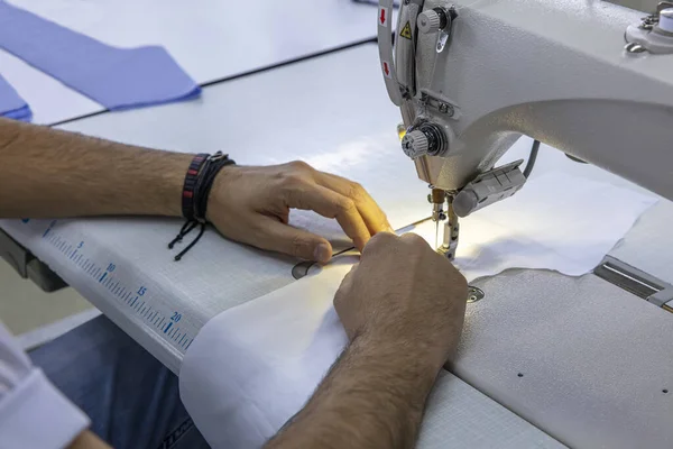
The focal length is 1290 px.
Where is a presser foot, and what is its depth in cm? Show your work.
Position in the image: (444, 222)
Endpoints: (438, 189), (450, 259)
Span in pixels = √((450 - 438)² + (259 - 189)²) = 71 px
Actual span ≈ 6.5 cm
Depth = focal length × actual span / span in pixels = 1290 × 6.5 / 71 = 118.1 cm
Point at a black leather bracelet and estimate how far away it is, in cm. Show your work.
Position in the image: (197, 195)
Endpoints: (177, 259), (211, 155)
Span in pixels = √((211 - 177)² + (259 - 155)²) = 109 px
Actual span ≈ 10.6 cm
Depth = focal length × actual span / span in pixels = 1290 × 10.6 / 109 = 125.4 cm
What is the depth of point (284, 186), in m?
1.200
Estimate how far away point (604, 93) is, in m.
0.975
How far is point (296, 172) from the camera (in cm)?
121.7
